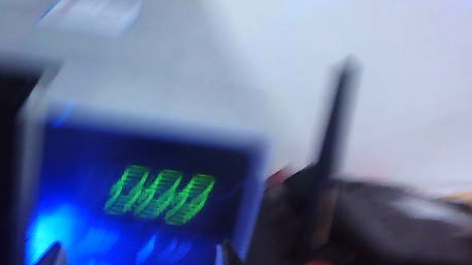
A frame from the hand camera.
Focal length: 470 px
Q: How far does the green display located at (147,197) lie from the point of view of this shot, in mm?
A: 161 mm
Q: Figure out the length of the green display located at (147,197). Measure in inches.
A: 1.3 in
